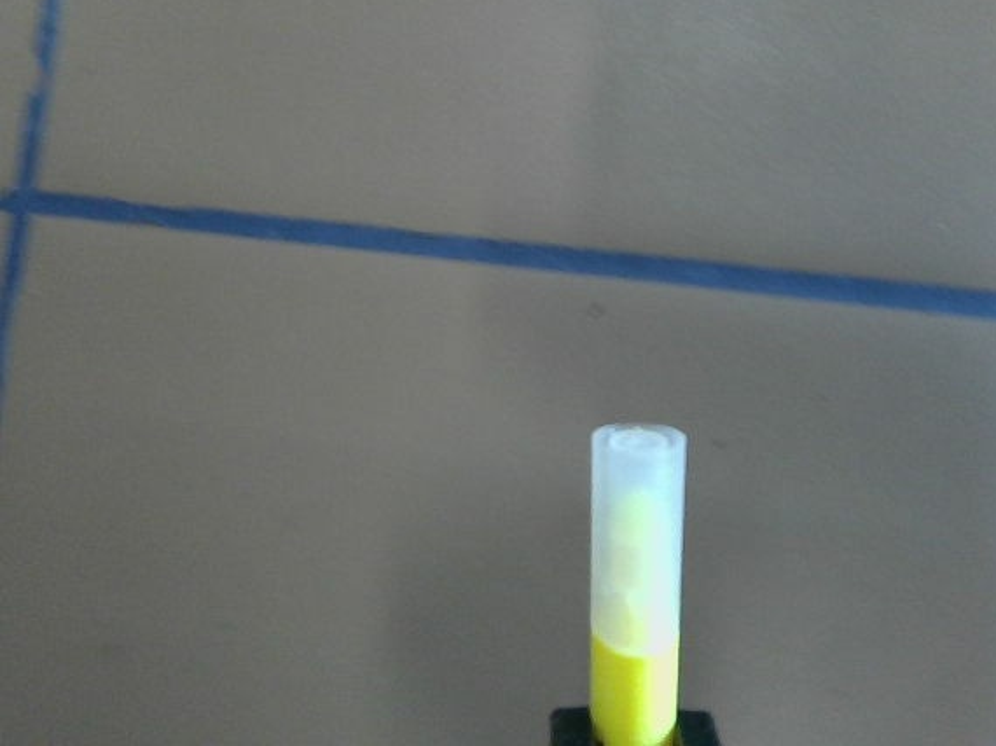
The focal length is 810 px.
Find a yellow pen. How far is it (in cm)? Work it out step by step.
Pixel: (638, 462)
Edges: (590, 584), (678, 585)
Apparent span = sqrt((678 - 590)**2 + (585 - 584)**2) = 88 px
Real span ~ 1.5 cm
Depth = focal length * real span / apparent span = 810 * 1.5 / 88 = 13.8 cm
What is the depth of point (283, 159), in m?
0.321
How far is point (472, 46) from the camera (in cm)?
31.5
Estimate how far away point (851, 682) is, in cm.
27.7
